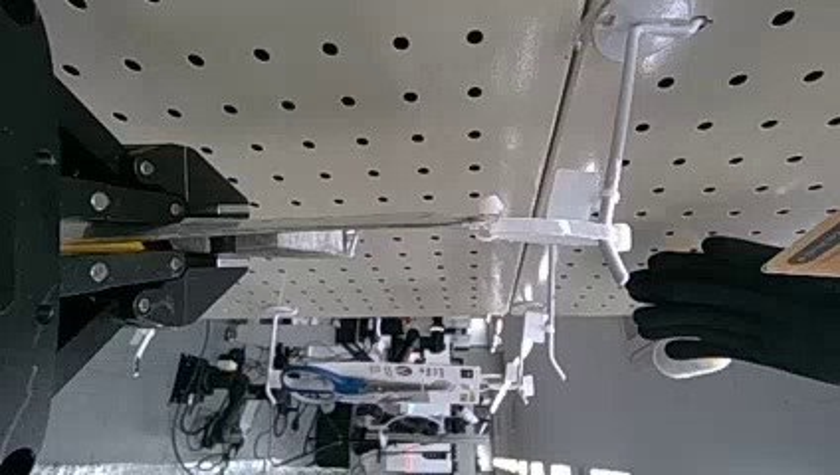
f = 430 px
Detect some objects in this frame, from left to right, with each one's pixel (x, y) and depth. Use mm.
white perforated pegboard: [312, 107], 202 mm
black glove: [720, 295], 260 mm
white perforated pegboard: [735, 121], 202 mm

